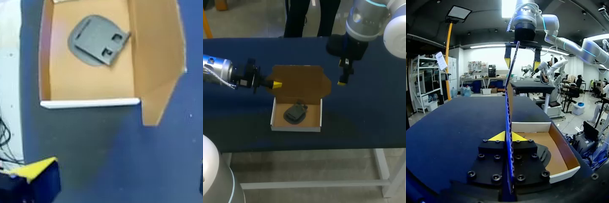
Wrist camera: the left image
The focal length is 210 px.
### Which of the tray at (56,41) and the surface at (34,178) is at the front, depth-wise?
the surface at (34,178)

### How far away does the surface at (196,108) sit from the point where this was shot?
32.1 cm

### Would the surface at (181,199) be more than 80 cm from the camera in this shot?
no

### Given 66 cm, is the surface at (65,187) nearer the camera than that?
yes

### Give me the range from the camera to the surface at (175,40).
13.9 cm

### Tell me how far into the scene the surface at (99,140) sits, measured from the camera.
32.1 cm

